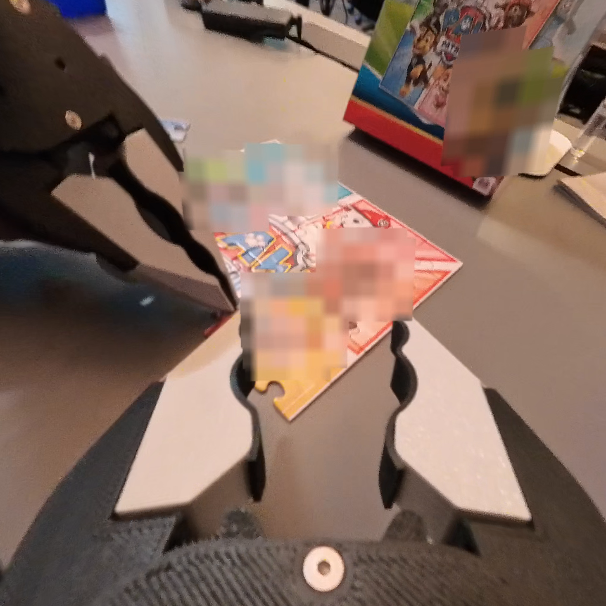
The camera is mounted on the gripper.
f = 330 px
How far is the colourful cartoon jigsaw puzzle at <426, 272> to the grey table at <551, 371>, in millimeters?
roughly 111 millimeters
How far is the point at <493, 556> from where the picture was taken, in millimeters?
48 millimeters, roughly.
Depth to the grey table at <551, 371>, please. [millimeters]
The camera is 209 millimeters from the grey table at <551, 371>.
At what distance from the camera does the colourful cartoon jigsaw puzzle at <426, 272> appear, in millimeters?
That's 262 millimeters.
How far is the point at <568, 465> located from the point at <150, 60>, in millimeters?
Close to 596 millimeters.
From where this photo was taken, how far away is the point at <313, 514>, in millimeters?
That's 145 millimeters.
